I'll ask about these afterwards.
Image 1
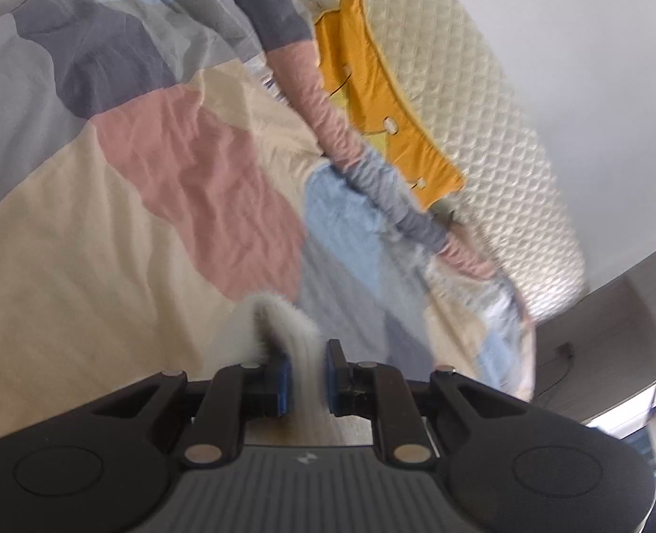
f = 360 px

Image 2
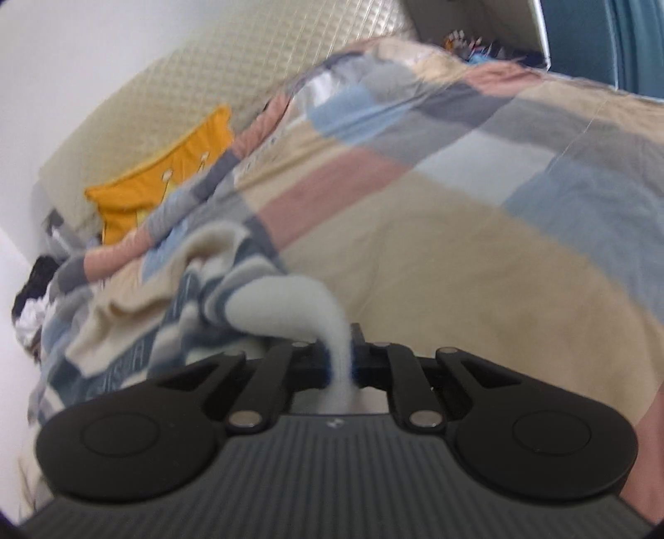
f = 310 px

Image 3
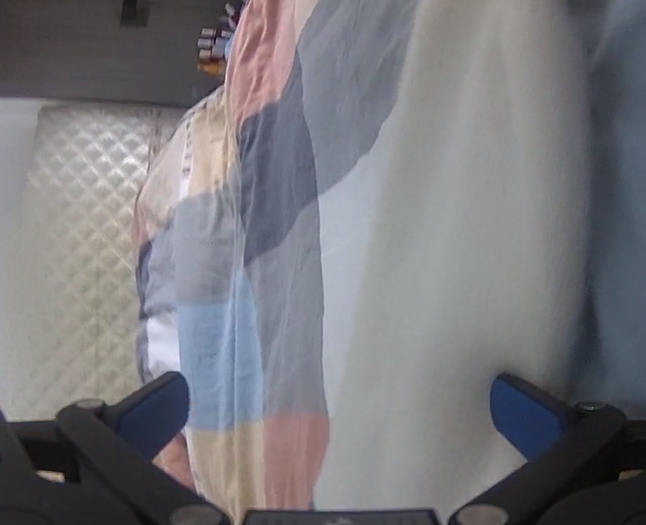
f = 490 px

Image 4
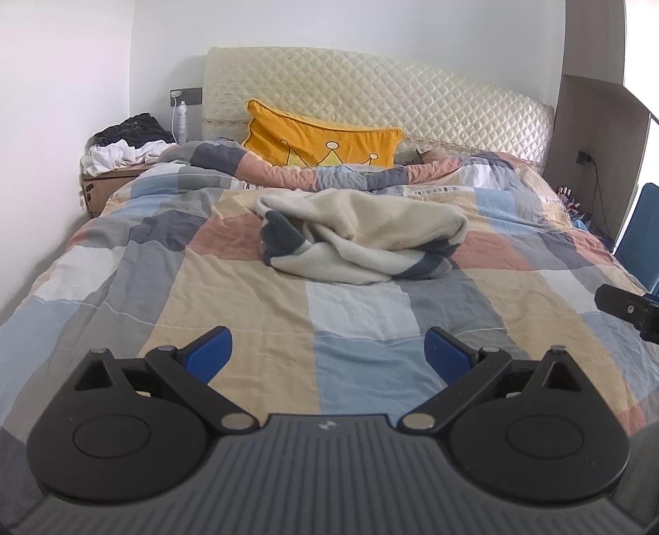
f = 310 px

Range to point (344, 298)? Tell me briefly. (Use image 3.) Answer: Around 309 mm.
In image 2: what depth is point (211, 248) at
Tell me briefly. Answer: Close to 453 mm.
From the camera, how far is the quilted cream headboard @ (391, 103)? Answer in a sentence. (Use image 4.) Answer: I'd estimate 1271 mm.
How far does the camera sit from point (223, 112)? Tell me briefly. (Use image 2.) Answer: Estimated at 965 mm.
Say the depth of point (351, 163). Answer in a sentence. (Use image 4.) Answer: Point (351, 163) sits about 1137 mm away.
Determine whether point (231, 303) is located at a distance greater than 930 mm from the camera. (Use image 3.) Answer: nope
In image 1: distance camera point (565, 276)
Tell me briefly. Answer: 1342 mm from the camera.
